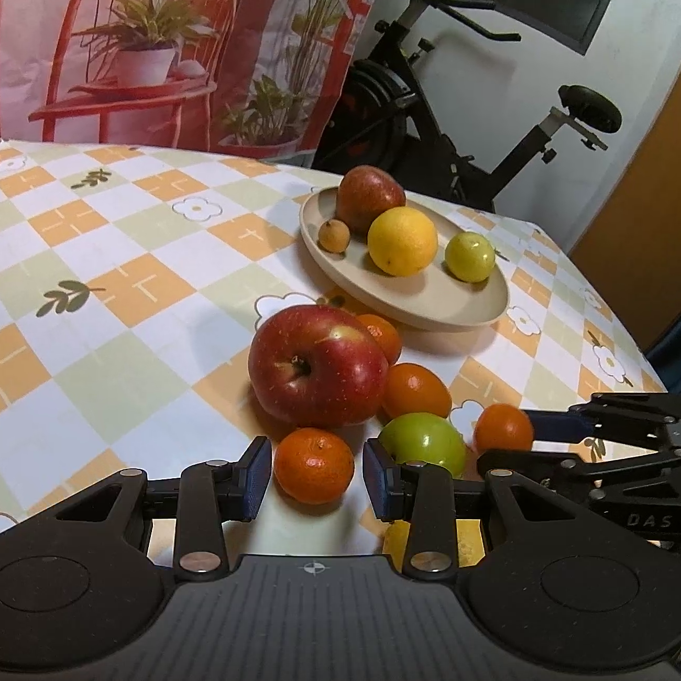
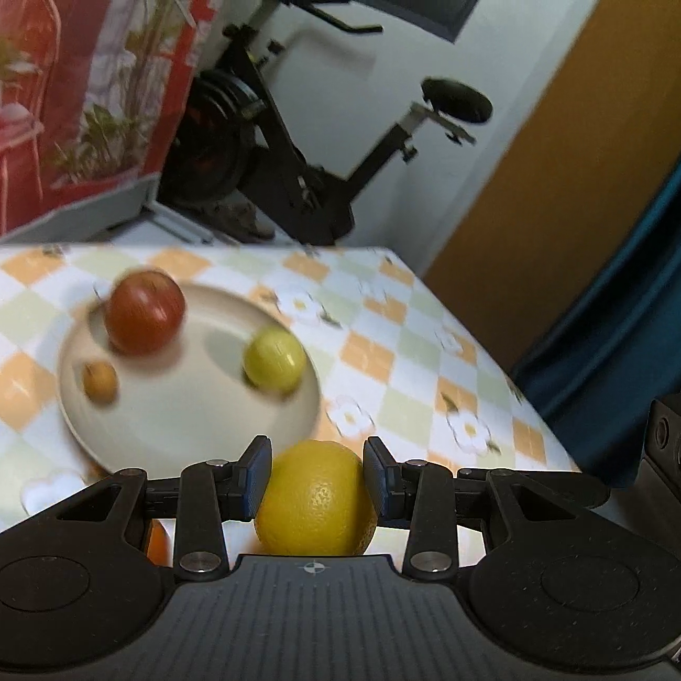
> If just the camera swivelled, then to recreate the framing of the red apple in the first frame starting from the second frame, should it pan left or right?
left
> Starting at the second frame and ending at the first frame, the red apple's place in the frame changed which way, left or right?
right
